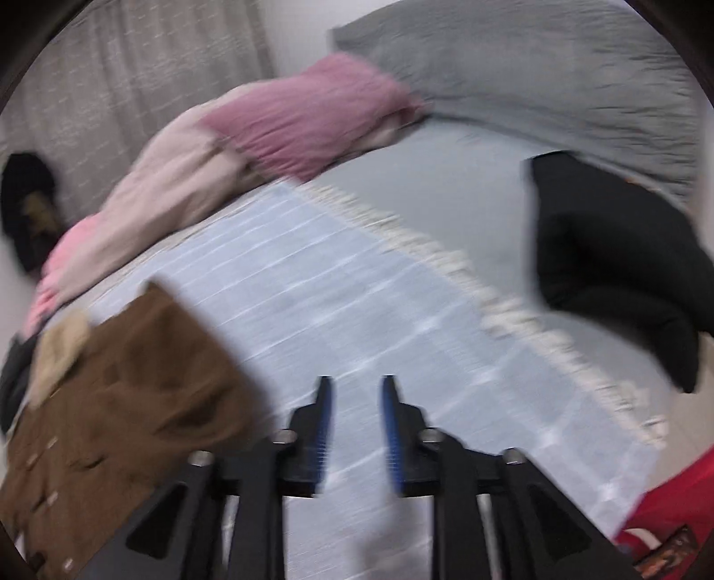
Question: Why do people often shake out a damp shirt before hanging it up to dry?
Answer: Shaking it out helps remove creases so it dries smoother.

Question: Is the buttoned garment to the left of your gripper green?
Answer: No, it's brown.

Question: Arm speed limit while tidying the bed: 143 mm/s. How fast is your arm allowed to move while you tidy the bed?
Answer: My arm may move at up to 143 mm/s.

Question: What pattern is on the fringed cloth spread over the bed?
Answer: It has white lines crossing to form a grid of checks.

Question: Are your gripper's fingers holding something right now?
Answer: No, there is nothing between the two fingers.

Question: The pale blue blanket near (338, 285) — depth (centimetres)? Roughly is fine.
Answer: 31 centimetres

